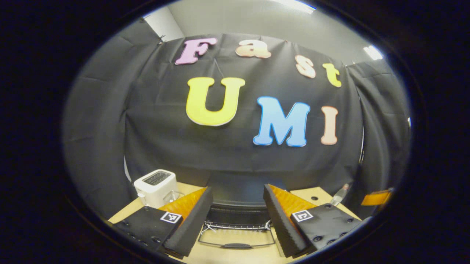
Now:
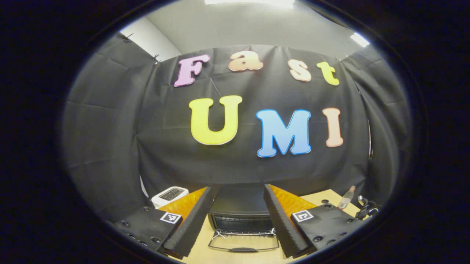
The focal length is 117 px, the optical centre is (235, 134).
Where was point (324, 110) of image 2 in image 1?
[323, 108]
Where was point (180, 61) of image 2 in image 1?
[185, 42]
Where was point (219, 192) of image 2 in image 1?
[209, 178]
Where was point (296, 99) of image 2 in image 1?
[298, 92]
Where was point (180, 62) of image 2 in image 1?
[185, 43]
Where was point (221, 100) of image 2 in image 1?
[223, 81]
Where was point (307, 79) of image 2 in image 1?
[311, 75]
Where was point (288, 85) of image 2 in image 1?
[292, 77]
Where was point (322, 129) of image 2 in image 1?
[318, 126]
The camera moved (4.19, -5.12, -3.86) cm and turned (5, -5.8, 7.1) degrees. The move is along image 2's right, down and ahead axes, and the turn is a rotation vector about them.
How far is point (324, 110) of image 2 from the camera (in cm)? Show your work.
Same point in image 1: (323, 108)
Lens distortion: too large to triangulate
Depth ≈ 65.0 cm
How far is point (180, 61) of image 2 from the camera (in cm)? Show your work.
Same point in image 1: (185, 42)
Lens distortion: too large to triangulate
Depth ≈ 81.4 cm
